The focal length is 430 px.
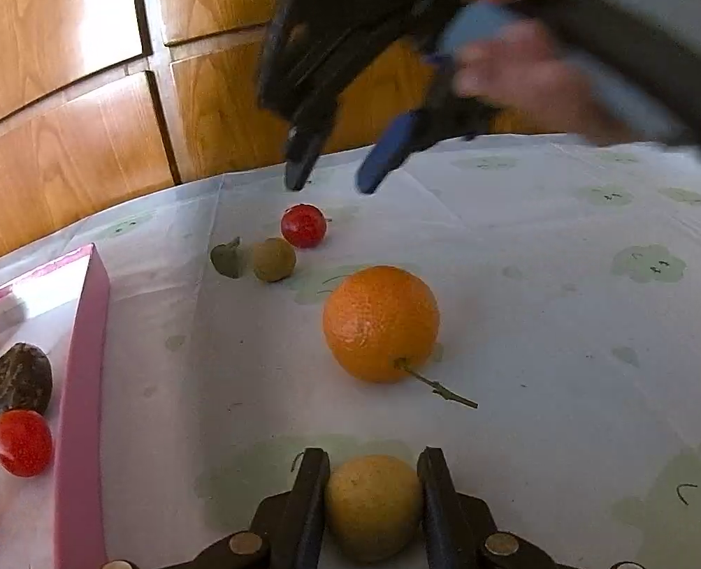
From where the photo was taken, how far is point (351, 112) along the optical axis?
482 mm

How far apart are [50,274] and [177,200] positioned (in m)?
0.179

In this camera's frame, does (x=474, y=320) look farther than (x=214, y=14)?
No

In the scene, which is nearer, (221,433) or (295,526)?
(295,526)

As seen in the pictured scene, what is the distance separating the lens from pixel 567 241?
0.244 meters

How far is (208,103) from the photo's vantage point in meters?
0.442

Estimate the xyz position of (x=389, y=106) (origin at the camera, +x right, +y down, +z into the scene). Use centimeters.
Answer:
(4.4, -21.7, 48.8)

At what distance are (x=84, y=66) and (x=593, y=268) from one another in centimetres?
52.7

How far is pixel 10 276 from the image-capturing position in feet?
1.071

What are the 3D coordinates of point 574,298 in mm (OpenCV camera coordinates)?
(110, 4, 192)

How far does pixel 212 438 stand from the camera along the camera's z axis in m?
0.140

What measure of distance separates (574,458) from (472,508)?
0.178ft

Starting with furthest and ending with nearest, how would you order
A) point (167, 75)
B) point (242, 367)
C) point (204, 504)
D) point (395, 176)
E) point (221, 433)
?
point (167, 75), point (395, 176), point (242, 367), point (221, 433), point (204, 504)

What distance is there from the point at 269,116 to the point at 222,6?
14.8 cm

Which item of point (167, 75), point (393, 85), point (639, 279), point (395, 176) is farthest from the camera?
point (393, 85)

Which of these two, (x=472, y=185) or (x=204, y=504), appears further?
(x=472, y=185)

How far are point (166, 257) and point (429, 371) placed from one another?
0.211 m

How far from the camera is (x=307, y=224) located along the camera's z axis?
263 mm

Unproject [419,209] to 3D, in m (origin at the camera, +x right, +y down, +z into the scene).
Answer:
(0.049, -0.054, 0.303)

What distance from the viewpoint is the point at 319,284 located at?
0.745 feet

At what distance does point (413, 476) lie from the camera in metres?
0.099

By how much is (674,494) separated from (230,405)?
0.526ft

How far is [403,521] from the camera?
0.090m
